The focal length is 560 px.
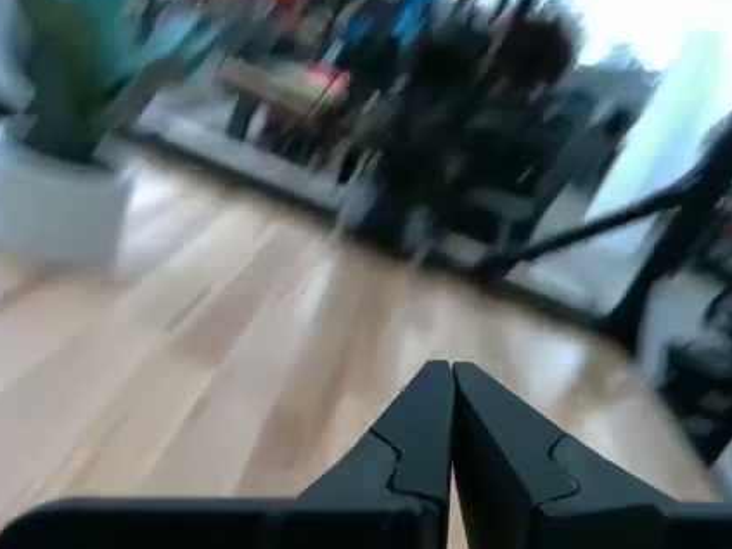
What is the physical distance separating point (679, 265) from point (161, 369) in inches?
25.48

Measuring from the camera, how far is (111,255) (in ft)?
1.559

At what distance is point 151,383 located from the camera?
363 millimetres

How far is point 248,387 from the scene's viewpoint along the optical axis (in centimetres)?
39.6

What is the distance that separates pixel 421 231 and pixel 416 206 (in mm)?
36

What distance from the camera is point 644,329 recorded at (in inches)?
28.25

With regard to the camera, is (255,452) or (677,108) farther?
(677,108)

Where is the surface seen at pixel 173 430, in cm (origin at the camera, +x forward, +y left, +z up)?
(33.5, 11.2, -9.2)

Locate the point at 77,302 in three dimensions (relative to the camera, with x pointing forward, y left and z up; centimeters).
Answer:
(41.0, 20.3, -2.0)

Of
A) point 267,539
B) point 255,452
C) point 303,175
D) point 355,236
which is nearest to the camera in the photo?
point 267,539

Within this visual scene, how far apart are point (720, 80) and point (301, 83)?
139.61 inches

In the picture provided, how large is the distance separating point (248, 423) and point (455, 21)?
1.487 feet

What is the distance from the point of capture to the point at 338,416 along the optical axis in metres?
0.401

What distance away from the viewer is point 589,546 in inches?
1.74

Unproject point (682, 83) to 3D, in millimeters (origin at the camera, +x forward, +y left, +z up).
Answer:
(4026, -2360, 1420)

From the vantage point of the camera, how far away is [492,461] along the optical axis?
7.1 cm

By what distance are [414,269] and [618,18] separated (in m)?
4.251

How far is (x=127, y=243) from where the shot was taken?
512 mm

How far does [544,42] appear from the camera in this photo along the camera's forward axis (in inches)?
22.96

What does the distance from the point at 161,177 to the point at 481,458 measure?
676 mm

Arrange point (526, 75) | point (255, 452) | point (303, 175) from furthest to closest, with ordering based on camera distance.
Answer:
point (303, 175)
point (526, 75)
point (255, 452)

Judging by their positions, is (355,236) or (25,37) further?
(355,236)

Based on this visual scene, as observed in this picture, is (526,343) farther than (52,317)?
Yes
